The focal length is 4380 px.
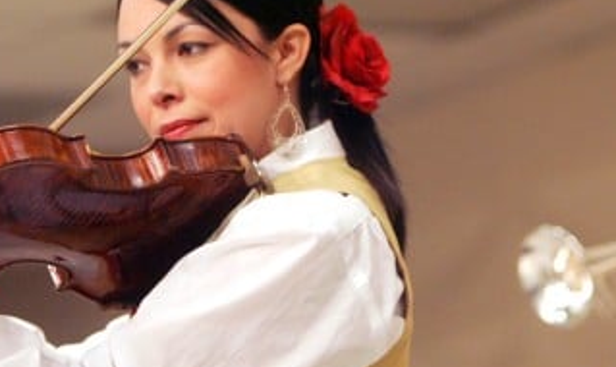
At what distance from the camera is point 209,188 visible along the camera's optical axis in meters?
4.35

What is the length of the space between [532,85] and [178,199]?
9.69 metres

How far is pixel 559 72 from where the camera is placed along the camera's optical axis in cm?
1378

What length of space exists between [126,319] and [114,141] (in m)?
9.79

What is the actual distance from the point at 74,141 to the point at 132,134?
983 cm

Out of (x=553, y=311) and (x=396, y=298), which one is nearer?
(x=396, y=298)

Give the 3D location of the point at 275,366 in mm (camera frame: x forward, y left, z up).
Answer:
(4224, 32, -176)

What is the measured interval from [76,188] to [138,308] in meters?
0.27

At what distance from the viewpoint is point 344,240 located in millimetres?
4356

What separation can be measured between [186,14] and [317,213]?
0.37 meters

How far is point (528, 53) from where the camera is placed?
45.2 ft

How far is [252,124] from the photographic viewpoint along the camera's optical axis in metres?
4.69

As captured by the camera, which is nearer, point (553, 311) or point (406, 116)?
point (553, 311)

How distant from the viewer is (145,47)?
4.66m

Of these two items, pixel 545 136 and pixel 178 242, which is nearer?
pixel 178 242

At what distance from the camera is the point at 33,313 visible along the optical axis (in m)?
15.6

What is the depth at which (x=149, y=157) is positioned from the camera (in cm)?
425

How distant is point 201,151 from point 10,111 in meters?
8.90

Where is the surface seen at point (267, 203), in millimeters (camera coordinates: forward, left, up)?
(4368, 40, -20)

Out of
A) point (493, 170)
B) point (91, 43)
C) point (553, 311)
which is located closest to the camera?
point (553, 311)

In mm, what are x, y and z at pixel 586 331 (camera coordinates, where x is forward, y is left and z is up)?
(13468, -855, -454)

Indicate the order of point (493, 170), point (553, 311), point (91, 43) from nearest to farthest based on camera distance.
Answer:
point (553, 311) → point (91, 43) → point (493, 170)

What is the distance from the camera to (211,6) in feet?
15.3
